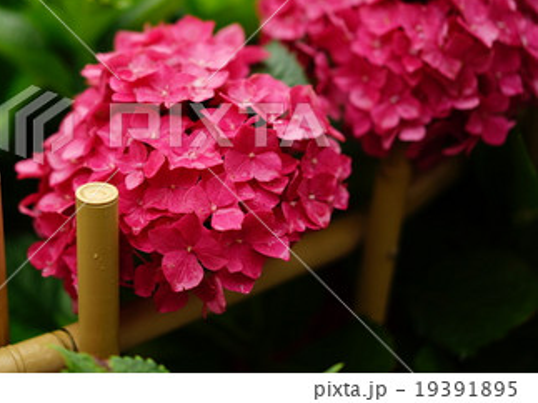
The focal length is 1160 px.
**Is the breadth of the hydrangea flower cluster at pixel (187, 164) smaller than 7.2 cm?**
No

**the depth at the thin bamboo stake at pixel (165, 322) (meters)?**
0.637

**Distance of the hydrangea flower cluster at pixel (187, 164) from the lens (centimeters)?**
57.2

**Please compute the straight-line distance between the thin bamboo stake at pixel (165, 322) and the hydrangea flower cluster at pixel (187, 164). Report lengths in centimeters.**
11.1

